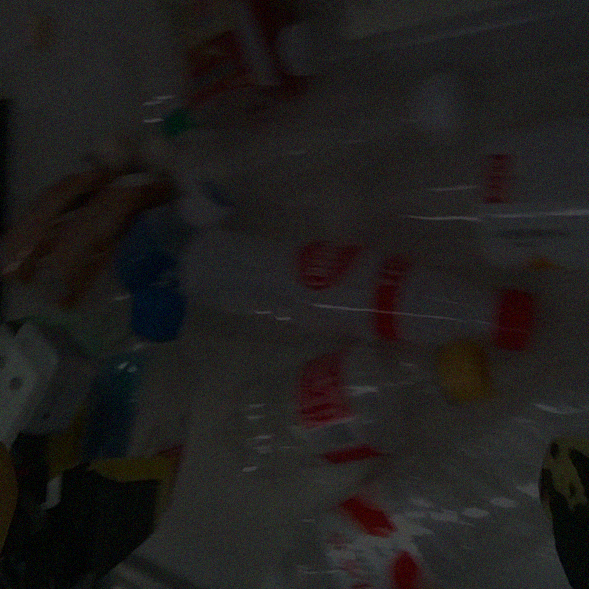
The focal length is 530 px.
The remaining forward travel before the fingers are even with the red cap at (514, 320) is 0.145 m.
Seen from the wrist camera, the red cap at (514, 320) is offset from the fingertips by 0.114 m to the right.
